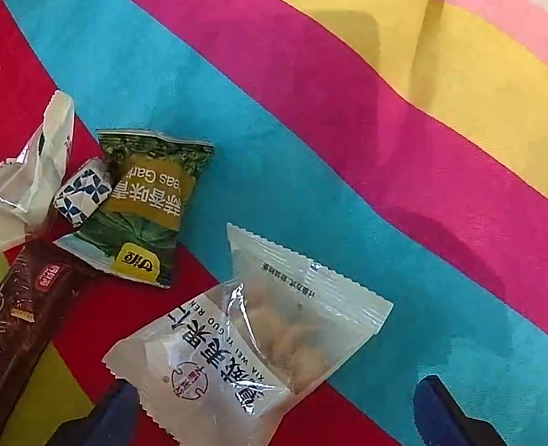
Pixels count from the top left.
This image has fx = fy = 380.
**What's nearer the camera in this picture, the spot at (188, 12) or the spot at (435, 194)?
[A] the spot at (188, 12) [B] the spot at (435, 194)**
[B] the spot at (435, 194)

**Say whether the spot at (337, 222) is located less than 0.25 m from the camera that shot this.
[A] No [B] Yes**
[B] Yes

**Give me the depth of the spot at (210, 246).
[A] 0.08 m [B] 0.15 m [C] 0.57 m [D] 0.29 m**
[B] 0.15 m

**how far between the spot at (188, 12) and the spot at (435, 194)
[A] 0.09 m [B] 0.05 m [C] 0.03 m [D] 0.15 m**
[D] 0.15 m

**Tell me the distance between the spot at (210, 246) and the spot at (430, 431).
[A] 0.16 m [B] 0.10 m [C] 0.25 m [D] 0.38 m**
[B] 0.10 m

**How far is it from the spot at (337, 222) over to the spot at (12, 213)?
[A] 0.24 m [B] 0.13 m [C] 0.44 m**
[B] 0.13 m

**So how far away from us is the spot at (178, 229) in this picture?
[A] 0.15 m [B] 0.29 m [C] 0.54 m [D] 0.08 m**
[A] 0.15 m

